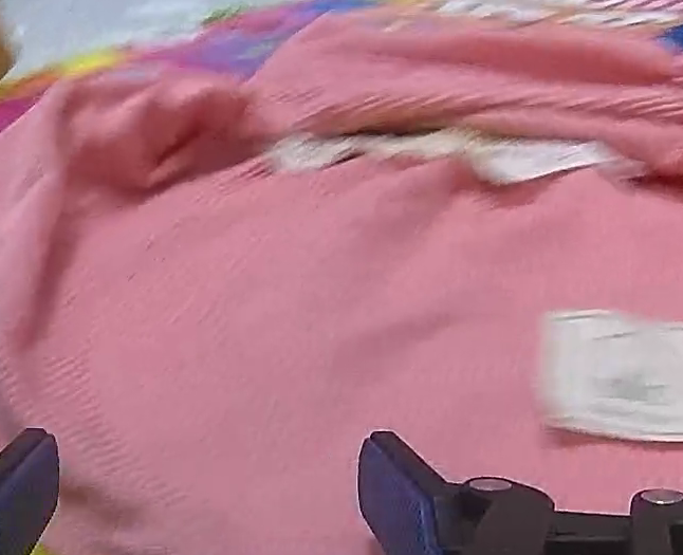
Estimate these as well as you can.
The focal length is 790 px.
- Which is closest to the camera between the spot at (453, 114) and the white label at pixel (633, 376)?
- Going with the white label at pixel (633, 376).
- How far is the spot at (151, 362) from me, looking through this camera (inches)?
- Somewhere near 9 inches.
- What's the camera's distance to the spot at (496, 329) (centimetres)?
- Approximately 23 centimetres.
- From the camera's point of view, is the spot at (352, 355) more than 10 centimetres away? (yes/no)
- Yes.
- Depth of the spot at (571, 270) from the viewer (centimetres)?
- Around 24 centimetres.
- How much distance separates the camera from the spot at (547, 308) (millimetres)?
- It's roughly 231 millimetres from the lens.
